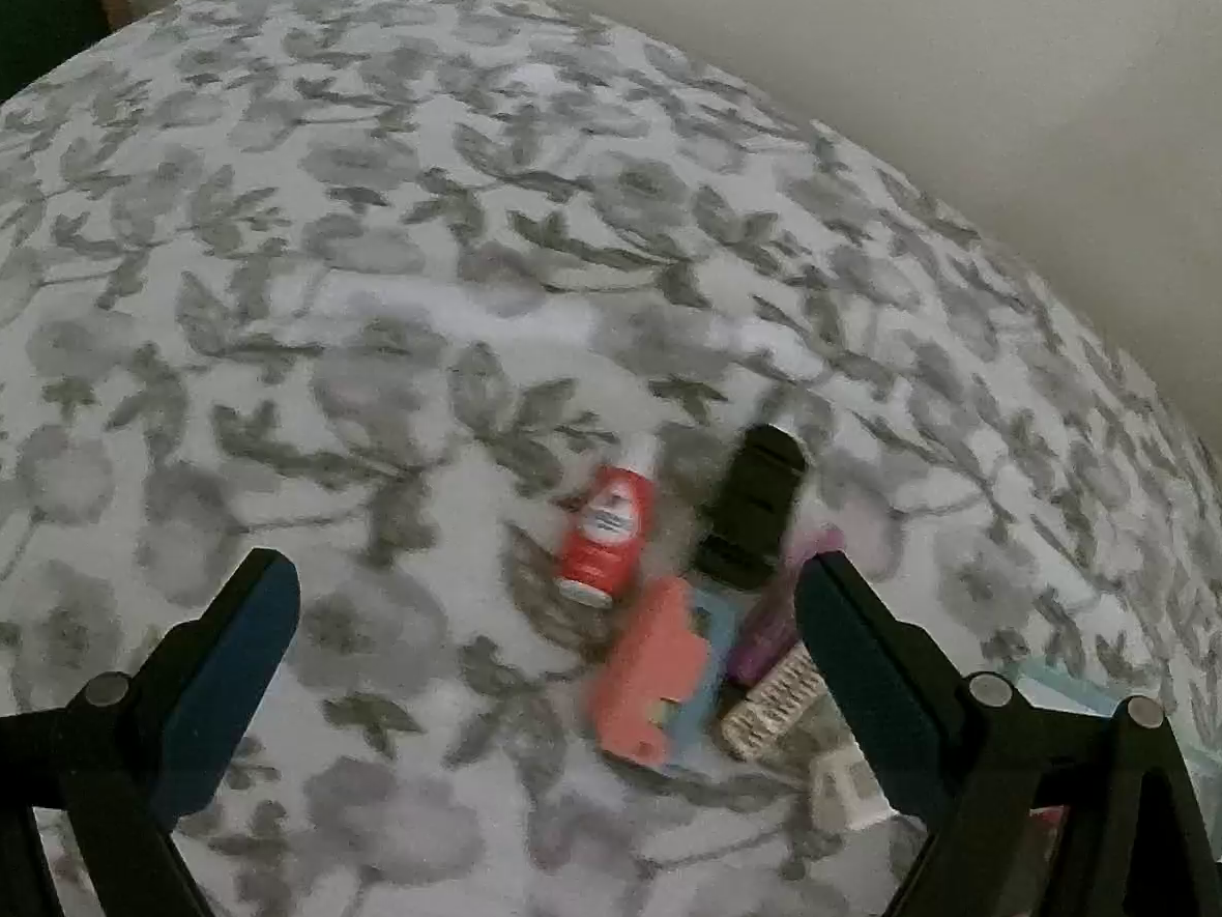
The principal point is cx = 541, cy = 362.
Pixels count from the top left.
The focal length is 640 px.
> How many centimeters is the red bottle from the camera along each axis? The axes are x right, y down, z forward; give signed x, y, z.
(2.6, 5.5, 23.5)
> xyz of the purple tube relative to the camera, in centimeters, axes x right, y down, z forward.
(8.7, 9.9, 22.3)
